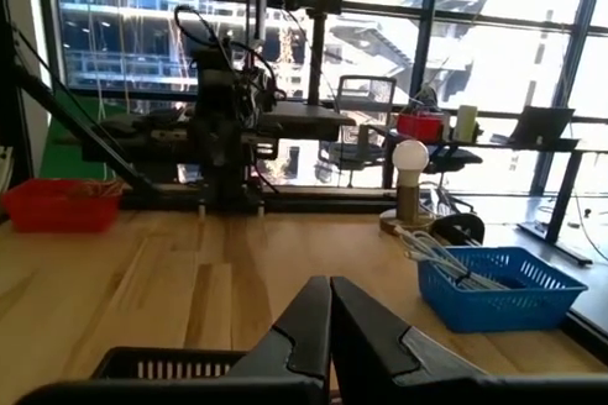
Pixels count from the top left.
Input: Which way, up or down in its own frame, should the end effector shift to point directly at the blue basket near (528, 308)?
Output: down
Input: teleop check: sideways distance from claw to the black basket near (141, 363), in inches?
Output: 4.8 to the left
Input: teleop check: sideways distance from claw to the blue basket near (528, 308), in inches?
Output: 9.3 to the right
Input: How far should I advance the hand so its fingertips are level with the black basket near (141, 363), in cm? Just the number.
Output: 13.7
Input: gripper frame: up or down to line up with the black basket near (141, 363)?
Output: down
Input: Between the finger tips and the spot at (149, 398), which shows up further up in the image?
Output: the finger tips
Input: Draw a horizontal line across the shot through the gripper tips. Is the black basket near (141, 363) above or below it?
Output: below
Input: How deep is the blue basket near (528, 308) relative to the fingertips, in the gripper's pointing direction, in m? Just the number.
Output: 0.270
